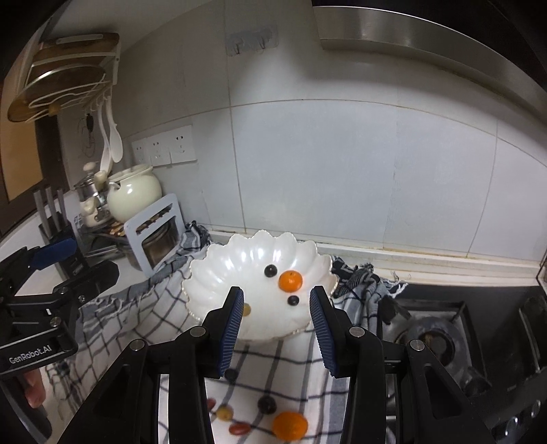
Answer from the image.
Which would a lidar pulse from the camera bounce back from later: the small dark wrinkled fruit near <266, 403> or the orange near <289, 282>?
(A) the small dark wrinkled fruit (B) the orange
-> B
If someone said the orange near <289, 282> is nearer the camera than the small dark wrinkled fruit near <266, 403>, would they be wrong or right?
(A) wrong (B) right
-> A
